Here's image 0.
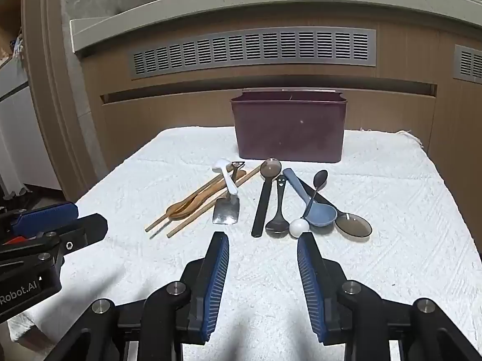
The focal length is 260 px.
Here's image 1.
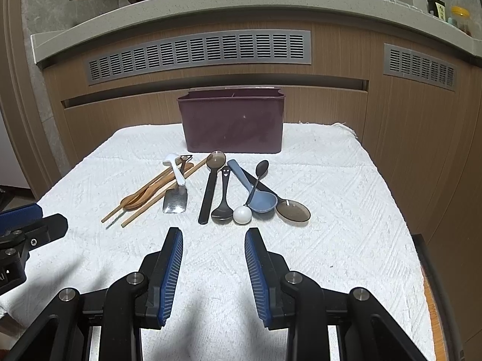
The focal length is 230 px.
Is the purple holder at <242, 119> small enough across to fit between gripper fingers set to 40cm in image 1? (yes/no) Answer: yes
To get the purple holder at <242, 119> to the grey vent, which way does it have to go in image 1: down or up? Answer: up
